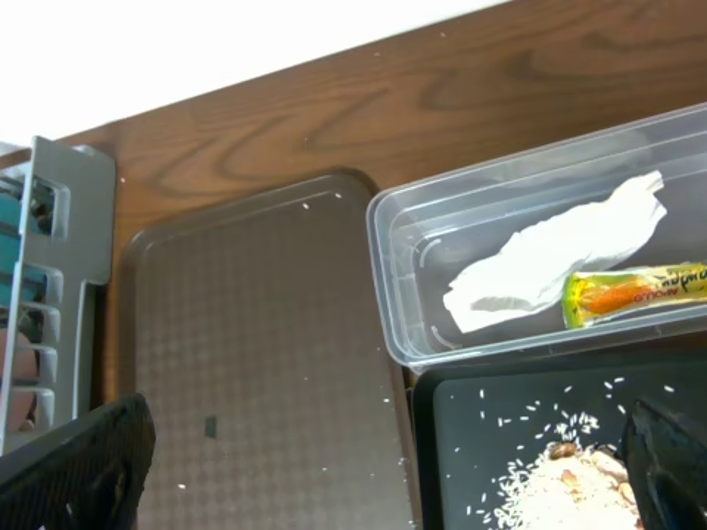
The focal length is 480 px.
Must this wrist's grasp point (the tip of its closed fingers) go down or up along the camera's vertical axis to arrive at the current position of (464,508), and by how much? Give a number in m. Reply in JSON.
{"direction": "down", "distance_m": 0.161}

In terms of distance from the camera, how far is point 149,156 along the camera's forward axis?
23.00 inches

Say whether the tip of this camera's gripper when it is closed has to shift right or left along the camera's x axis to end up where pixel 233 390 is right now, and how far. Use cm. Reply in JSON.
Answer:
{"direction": "left", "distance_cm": 12.1}

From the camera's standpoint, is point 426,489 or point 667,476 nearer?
point 667,476

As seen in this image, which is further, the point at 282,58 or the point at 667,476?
the point at 282,58

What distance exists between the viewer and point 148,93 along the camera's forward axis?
57.9 cm

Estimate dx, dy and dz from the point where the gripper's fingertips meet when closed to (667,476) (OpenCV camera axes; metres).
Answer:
(0.048, 0.002, -0.017)

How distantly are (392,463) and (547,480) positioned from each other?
0.124 m

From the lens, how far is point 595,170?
0.382 meters

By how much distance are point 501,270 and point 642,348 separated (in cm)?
12.5

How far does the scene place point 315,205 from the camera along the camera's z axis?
491 mm

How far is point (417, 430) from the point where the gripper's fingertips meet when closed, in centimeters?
32.3

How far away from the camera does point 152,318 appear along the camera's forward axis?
20.56 inches

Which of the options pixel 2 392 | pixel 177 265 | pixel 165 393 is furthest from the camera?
pixel 177 265

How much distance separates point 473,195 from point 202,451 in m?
0.348

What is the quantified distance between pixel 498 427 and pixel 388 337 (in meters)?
0.119

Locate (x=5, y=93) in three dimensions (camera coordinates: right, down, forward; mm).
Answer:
(-393, -194, 558)

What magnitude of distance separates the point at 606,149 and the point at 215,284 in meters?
0.386

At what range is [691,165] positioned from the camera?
37.2 centimetres

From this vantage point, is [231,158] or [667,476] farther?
[231,158]

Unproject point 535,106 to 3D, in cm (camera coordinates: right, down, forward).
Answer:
(17.2, -15.0, 44.1)

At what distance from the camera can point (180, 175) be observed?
0.560m

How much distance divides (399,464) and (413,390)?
6.2 cm

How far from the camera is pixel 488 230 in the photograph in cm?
42.3

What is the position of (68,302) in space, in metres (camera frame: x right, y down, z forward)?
(-0.290, 0.038, 0.503)

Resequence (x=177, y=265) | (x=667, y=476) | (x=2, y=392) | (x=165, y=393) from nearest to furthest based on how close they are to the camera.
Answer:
1. (x=667, y=476)
2. (x=2, y=392)
3. (x=165, y=393)
4. (x=177, y=265)

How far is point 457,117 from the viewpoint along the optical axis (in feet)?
1.525
